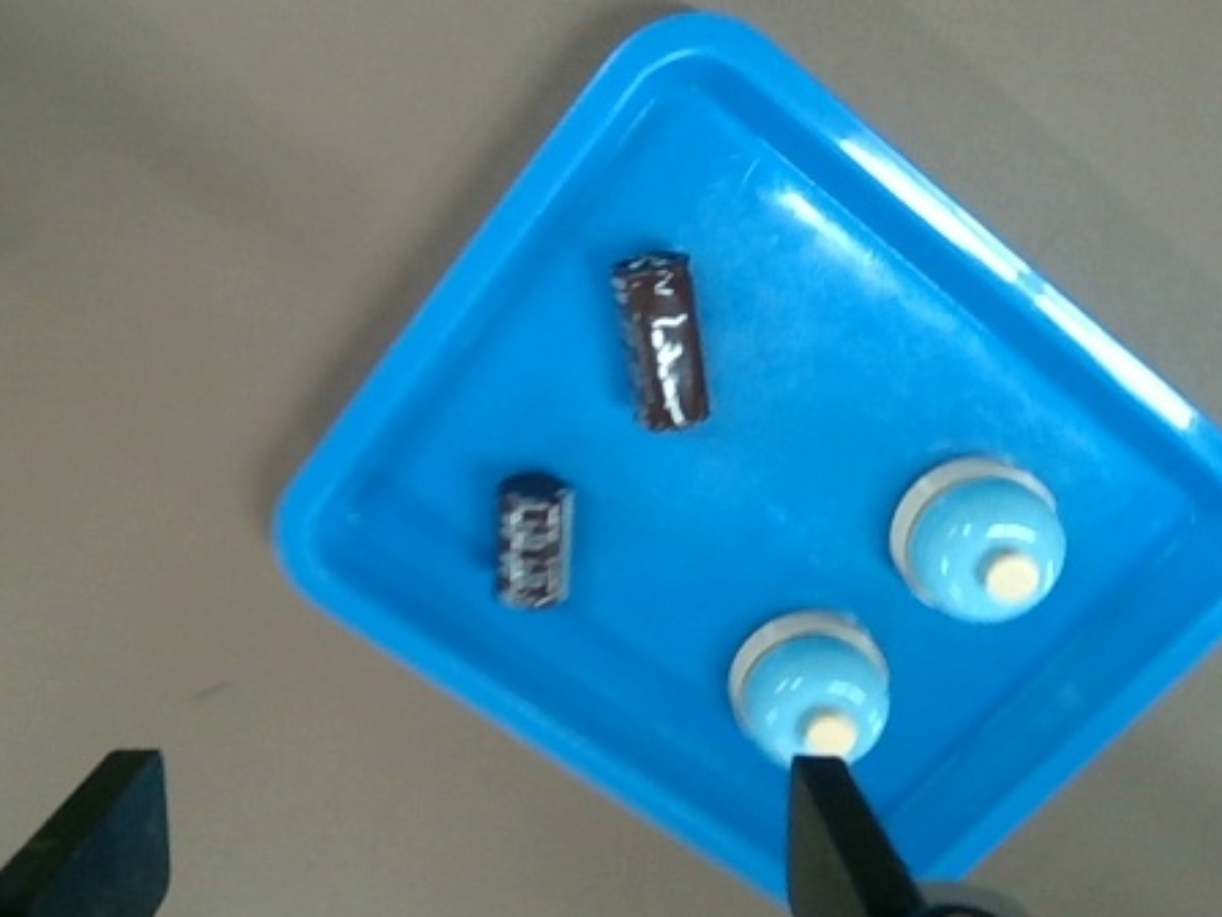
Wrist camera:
Which is smaller in real life, the blue tray at (882, 345) or the capacitor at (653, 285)? Answer in JSON.

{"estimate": "capacitor"}

Which way, right or left, should the blue tray at (882, 345) be shifted to be centred horizontally in the image? Answer in JSON.

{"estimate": "left"}

Would a person carrying the blue tray at (882, 345) over to the capacitor have to move it toward the right or the left side of the photo? Answer in JSON.

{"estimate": "left"}

